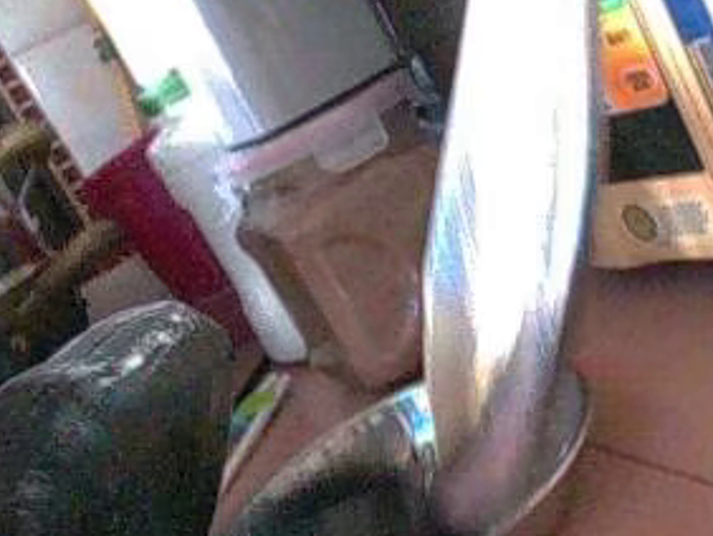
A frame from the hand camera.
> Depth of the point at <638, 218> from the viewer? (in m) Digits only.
0.447
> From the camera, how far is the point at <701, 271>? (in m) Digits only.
0.474
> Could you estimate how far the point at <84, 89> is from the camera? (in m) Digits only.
0.938
